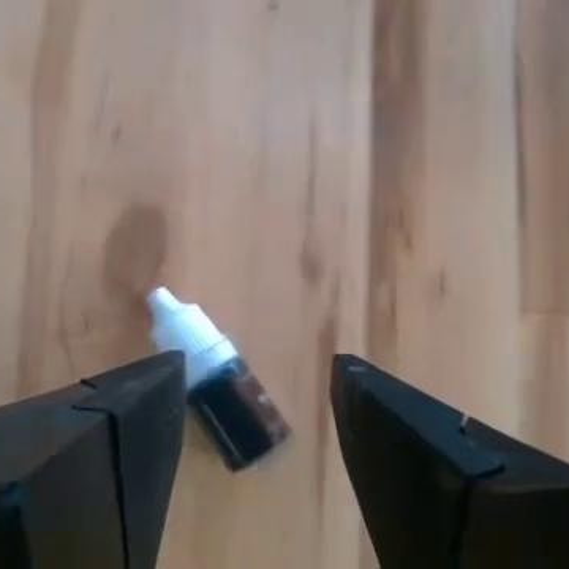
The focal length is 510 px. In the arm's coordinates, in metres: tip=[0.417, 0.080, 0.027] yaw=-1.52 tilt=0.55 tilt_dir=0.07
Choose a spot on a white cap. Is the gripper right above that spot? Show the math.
White cap: pixel (193, 335)
Going straight down, the gripper lands at: (260, 372)
Offset right in the picture ≈ -0.017 m
Offset up in the picture ≈ 0.009 m
Picture right, in the arm's axes = (cos(yaw), sin(yaw)) = (cos(-1.52), sin(-1.52)) = (0.051, -0.999)
Picture up, in the arm's axes = (-sin(yaw), cos(yaw)) = (0.999, 0.051)
Move = offset right × picture right + offset up × picture up = -0.017 × (0.051, -0.999) + 0.009 × (0.999, 0.051) = (0.008, 0.017) m
Target = tip + move = (0.417, 0.080) + (0.008, 0.017) = (0.425, 0.097) m
Length of the move = √(0.008² + 0.017²) = 0.019 m
Lined up (within 0.02 m)? 0.019 < 0.02, so yes
